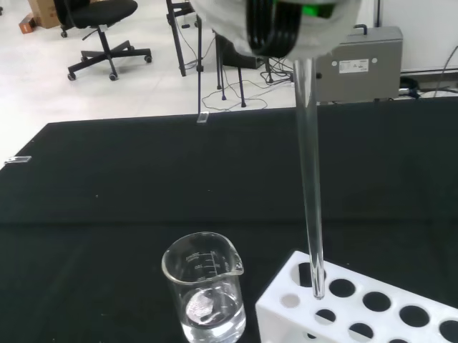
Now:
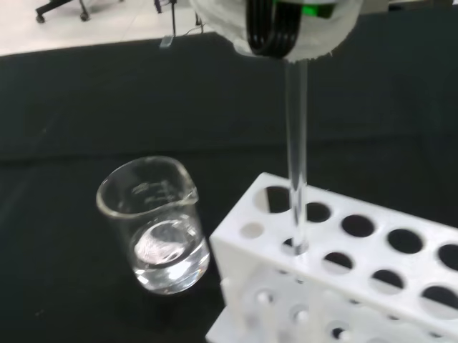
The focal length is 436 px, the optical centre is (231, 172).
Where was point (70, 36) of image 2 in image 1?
[99, 94]
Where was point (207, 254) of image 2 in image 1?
[244, 318]
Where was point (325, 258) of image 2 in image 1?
[350, 328]
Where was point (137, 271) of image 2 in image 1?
[185, 328]
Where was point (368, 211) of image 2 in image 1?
[384, 289]
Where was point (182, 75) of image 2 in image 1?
[217, 150]
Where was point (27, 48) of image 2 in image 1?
[58, 104]
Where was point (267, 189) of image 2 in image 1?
[299, 264]
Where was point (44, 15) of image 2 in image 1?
[75, 73]
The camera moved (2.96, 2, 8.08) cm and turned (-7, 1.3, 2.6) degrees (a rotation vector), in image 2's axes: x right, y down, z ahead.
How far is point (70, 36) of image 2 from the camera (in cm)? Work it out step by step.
Match in image 1: (99, 94)
Lens distortion: small
Without the rotation = (99, 94) rotated by (7, -1.3, -2.6) degrees = (79, 43)
Parallax in x = 79 - 70 = 9 px, too small to triangulate
Depth by eye ≈ 289.6 cm
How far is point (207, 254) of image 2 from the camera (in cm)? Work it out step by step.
Match in image 1: (244, 318)
Lens distortion: small
Without the rotation = (244, 318) rotated by (7, -1.3, -2.6) degrees = (239, 260)
Parallax in x = 239 - 207 = 32 px
Pixels from centre = 239 - 231 = 8 px
Depth = (focal length × move right - pixels from centre × move ahead) / parallax = (436 × 2.96 - 8 × 8.08) / 32 = (1290.56 - 64.64) / 32 = 1225.92 / 32 = 38.3 cm
